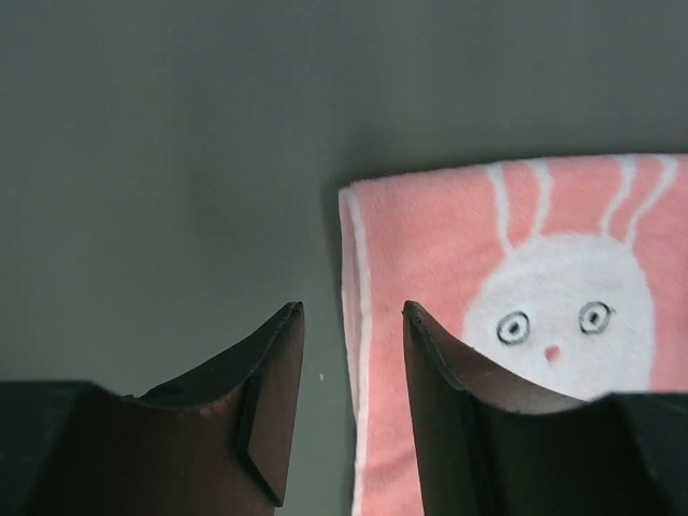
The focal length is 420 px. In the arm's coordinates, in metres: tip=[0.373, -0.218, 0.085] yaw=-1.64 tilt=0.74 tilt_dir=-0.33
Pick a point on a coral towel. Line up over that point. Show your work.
Coral towel: pixel (550, 262)
Going straight down, the gripper lands at: (323, 276)
Offset right in the image ~ 0.126 m
Offset up in the image ~ 0.003 m
Image right, in the arm's axes = (cos(yaw), sin(yaw)) = (cos(-1.64), sin(-1.64)) = (-0.069, -0.998)
Image up, in the arm's axes = (-sin(yaw), cos(yaw)) = (0.998, -0.069)
Move = offset right * image right + offset up * image up = 0.126 * (-0.069, -0.998) + 0.003 * (0.998, -0.069) = (-0.006, -0.126) m
Target = tip + move = (0.373, -0.218) + (-0.006, -0.126) = (0.367, -0.344) m
Distance to move = sqrt((-0.006)**2 + (-0.126)**2) = 0.126 m
Lined up before moving (within 0.02 m)? 0.126 >= 0.02, so no
